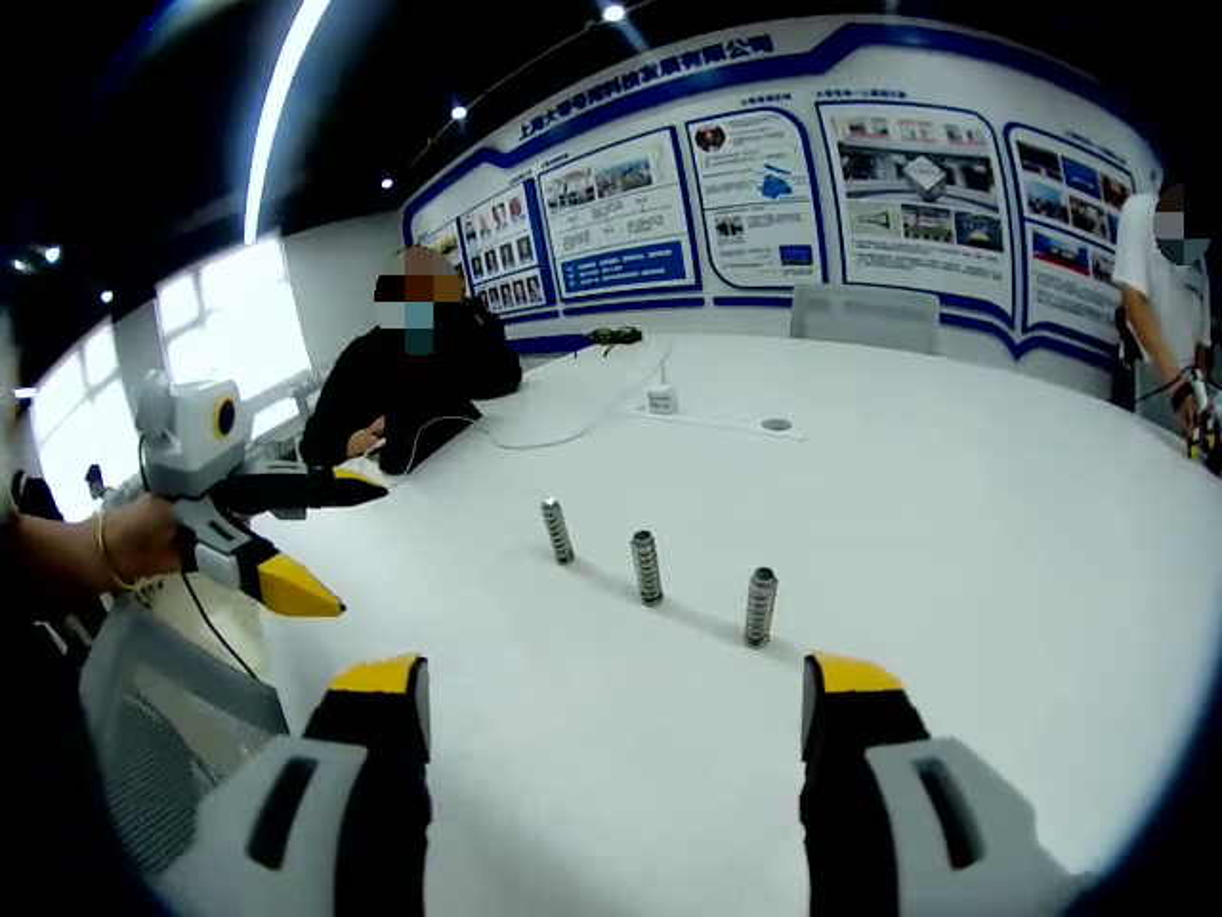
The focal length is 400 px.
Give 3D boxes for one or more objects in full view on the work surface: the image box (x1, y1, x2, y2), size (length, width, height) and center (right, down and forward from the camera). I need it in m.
silver metal spring: [743, 567, 777, 648]; [0.014, 0.010, 0.056]; [0.085, 0.089, 0.209] m
silver metal spring: [630, 529, 664, 606]; [0.015, 0.012, 0.057]; [0.024, 0.075, 0.259] m

